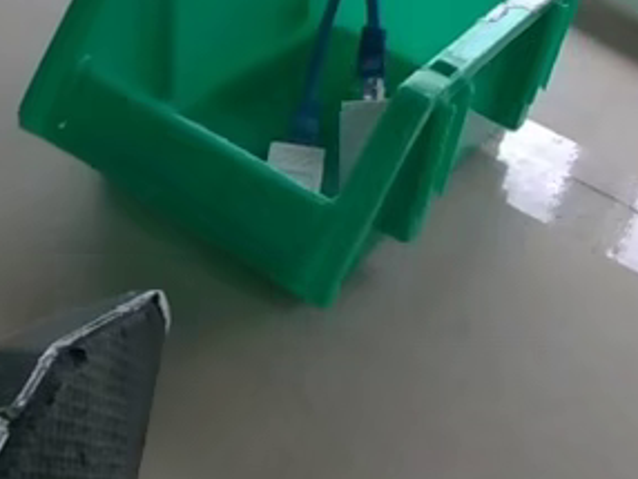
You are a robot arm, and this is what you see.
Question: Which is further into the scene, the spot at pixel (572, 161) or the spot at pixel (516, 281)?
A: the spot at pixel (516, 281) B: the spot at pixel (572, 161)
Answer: B

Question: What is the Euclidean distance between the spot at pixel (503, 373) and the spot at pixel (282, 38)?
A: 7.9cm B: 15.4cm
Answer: B

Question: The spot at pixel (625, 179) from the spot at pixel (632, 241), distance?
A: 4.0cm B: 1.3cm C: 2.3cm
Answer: A

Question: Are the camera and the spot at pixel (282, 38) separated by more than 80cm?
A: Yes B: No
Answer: B

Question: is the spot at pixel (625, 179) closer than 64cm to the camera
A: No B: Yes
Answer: B

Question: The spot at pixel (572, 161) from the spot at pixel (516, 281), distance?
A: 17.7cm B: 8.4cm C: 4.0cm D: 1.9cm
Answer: B

